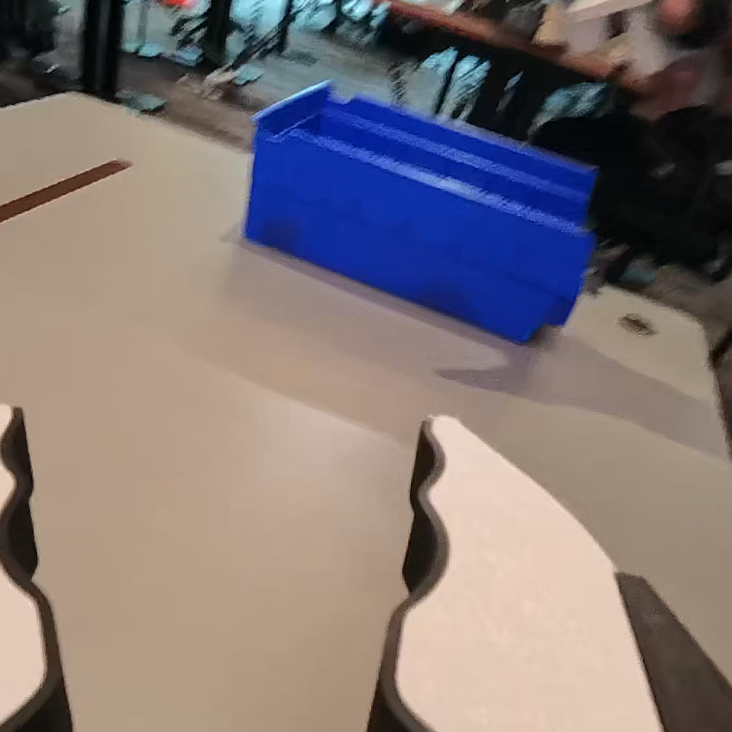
does pixel [535, 711] exceed 0.09 m in distance from the camera
True or false?
false

does pixel [703, 122] exceed 0.87 m in distance from the camera
True or false?
true

does pixel [415, 329] exceed 0.3 m in distance from the camera
True or false?
true

does pixel [46, 3] exceed 2 m in distance from the camera
True or false?
true

